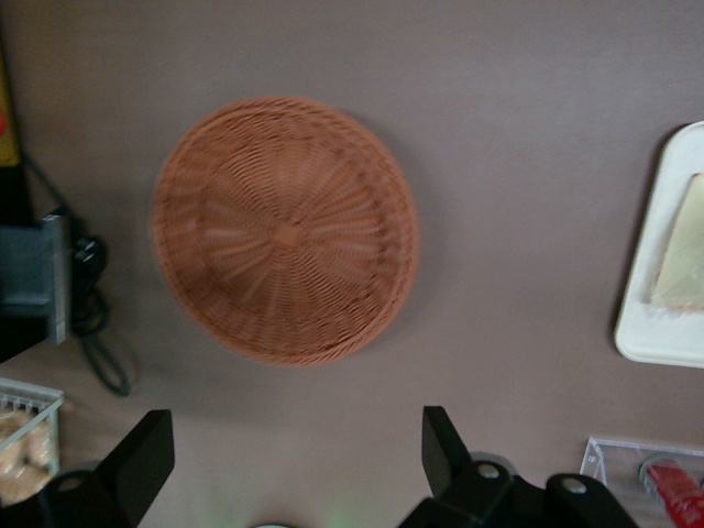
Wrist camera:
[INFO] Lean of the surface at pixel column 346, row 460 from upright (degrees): 90
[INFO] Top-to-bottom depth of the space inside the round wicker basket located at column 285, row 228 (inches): 1.8
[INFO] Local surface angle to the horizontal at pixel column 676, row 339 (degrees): 1
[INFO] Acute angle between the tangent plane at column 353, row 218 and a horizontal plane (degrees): 2
